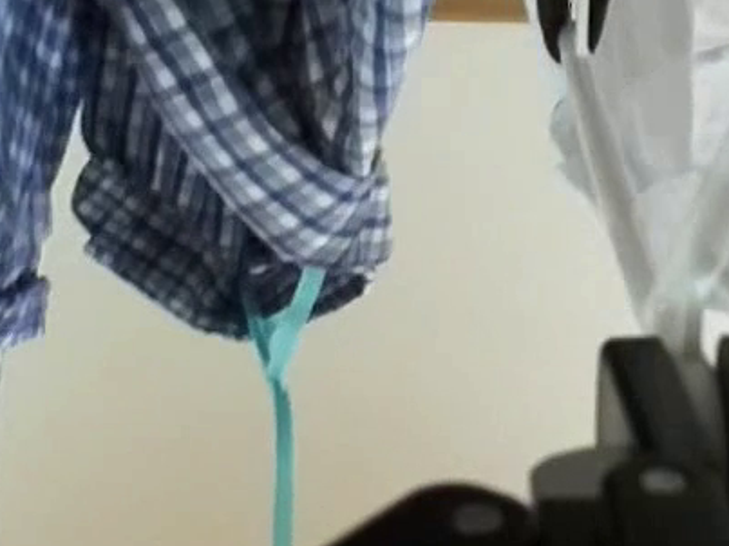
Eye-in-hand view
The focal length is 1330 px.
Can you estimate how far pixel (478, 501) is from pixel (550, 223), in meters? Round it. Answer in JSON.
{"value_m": 2.11}
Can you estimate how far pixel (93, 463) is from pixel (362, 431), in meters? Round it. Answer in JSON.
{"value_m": 0.43}
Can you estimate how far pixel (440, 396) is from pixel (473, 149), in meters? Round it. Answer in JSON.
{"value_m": 0.42}
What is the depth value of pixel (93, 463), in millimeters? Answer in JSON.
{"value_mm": 2160}
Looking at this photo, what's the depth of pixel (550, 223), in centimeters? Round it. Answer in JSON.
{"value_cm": 221}
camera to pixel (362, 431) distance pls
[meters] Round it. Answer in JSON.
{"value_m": 2.19}
